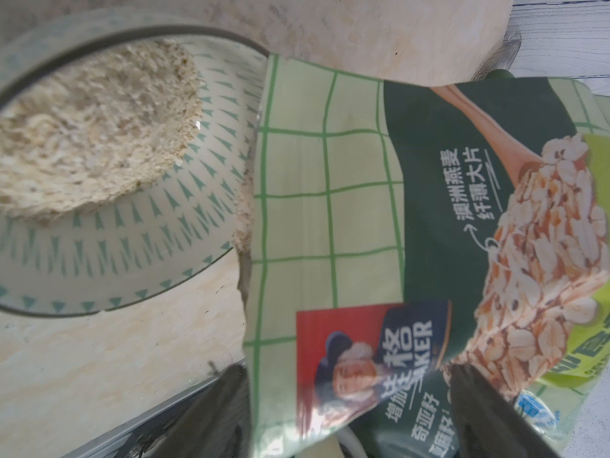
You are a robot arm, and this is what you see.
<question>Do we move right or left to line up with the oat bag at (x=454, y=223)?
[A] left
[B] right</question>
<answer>B</answer>
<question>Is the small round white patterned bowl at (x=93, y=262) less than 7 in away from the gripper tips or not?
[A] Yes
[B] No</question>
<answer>A</answer>
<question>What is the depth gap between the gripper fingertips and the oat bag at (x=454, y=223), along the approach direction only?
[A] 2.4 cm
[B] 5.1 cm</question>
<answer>A</answer>
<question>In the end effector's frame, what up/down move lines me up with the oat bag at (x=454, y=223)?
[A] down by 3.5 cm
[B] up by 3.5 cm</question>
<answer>B</answer>
